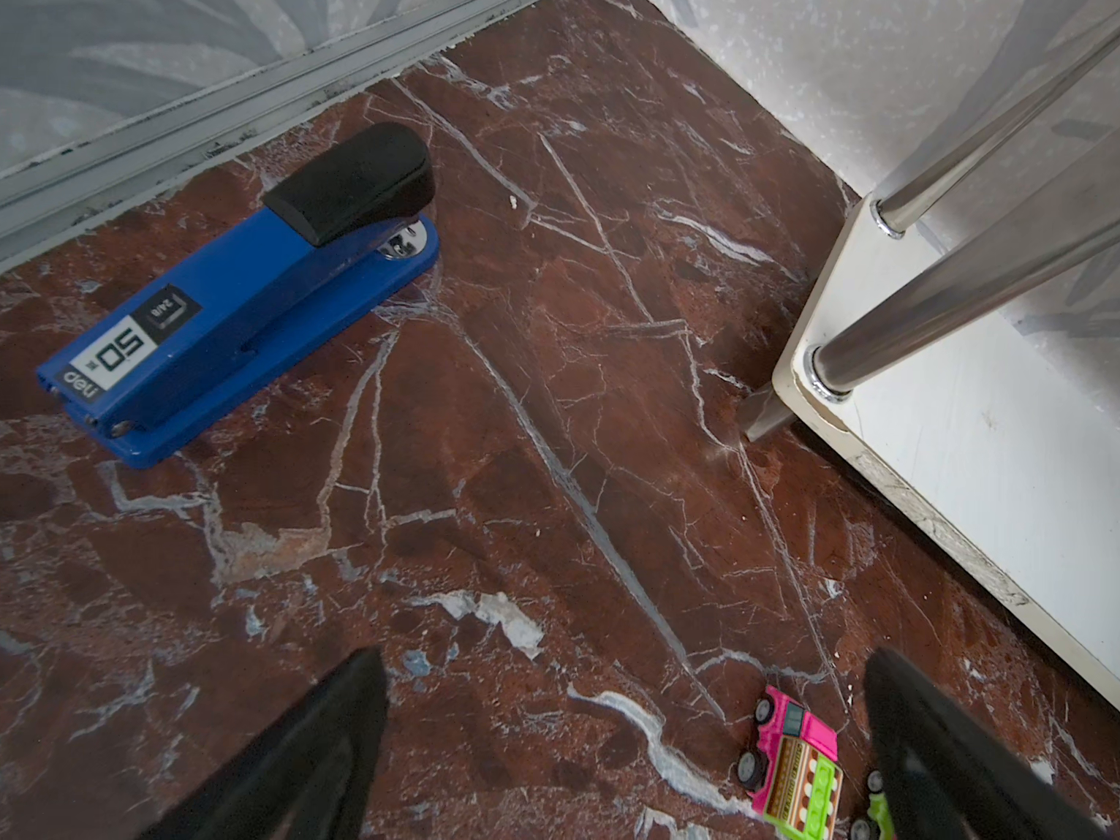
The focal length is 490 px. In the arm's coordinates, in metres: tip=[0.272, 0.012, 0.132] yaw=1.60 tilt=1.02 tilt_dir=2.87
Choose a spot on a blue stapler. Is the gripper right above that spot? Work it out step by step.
Blue stapler: pixel (235, 312)
Spot straight below the gripper: (485, 681)
Error right in the image ≈ -0.107 m
Error up in the image ≈ 0.104 m
Image right, in the arm's axes = (cos(yaw), sin(yaw)) = (cos(1.60), sin(1.60)) = (-0.029, 1.000)
Image up, in the arm's axes = (-sin(yaw), cos(yaw)) = (-1.000, -0.029)
Move = error right * image right + error up * image up = -0.107 * (-0.029, 1.000) + 0.104 * (-1.000, -0.029) = (-0.101, -0.110) m
Target = tip + move = (0.272, 0.012) + (-0.101, -0.110) = (0.171, -0.098) m
Length of the move = sqrt((-0.101)^2 + (-0.110)^2) = 0.149 m
Lined up (within 0.02 m)? 0.149 >= 0.02, so no
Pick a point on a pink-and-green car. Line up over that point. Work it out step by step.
Pink-and-green car: pixel (795, 760)
Spot straight below the gripper: (485, 681)
Error right in the image ≈ 0.123 m
Error up in the image ≈ -0.028 m
Image right, in the arm's axes = (cos(yaw), sin(yaw)) = (cos(1.60), sin(1.60)) = (-0.029, 1.000)
Image up, in the arm's axes = (-sin(yaw), cos(yaw)) = (-1.000, -0.029)
Move = error right * image right + error up * image up = 0.123 * (-0.029, 1.000) + (-0.028) * (-1.000, -0.029) = (0.024, 0.124) m
Target = tip + move = (0.272, 0.012) + (0.024, 0.124) = (0.296, 0.136) m
Length of the move = sqrt(0.024^2 + 0.124^2) = 0.126 m
Lined up already (within 0.02 m)? 0.126 >= 0.02, so no
